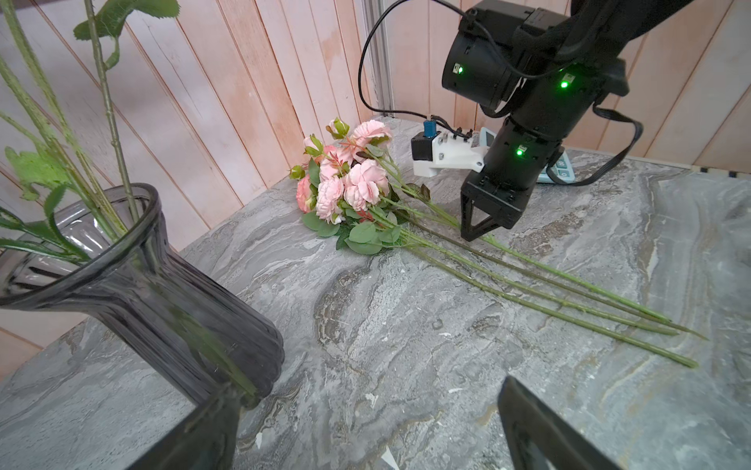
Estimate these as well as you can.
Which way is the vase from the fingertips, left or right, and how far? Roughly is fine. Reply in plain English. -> 12 centimeters to the left or so.
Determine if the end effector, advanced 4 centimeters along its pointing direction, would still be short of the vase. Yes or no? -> Yes
